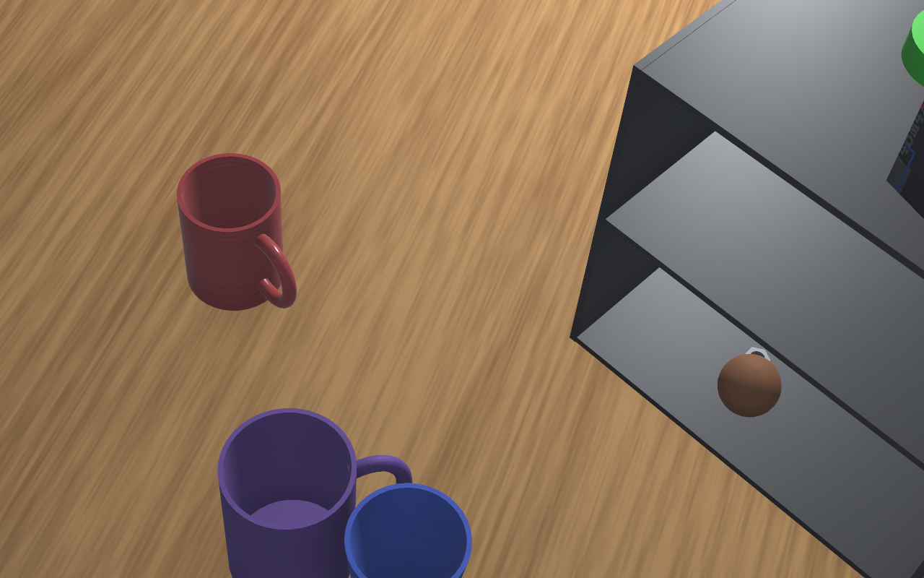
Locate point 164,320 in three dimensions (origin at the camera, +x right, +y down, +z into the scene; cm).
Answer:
(-20.7, 2.2, 101.8)

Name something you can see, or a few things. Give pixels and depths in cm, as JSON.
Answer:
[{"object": "ball", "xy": [749, 385], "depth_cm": 96.8}]

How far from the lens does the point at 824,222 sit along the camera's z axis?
0.94 m

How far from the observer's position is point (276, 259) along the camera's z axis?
0.96 meters

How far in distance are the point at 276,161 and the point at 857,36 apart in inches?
18.09

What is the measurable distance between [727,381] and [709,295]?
10.5 cm

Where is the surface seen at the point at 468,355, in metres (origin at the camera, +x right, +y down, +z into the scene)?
(0.005, 0.047, 1.019)

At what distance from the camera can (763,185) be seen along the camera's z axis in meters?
0.95

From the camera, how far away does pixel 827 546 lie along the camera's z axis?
0.95 metres

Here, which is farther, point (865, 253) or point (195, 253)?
point (195, 253)

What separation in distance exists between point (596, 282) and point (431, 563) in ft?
0.75

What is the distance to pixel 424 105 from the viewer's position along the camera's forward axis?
3.800 feet

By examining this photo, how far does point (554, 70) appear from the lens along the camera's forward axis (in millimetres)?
1193

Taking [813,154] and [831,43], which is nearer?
[813,154]

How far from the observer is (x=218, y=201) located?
40.50 inches

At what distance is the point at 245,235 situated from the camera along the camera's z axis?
3.160ft

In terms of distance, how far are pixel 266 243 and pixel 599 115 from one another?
331 mm

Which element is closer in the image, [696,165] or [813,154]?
[813,154]
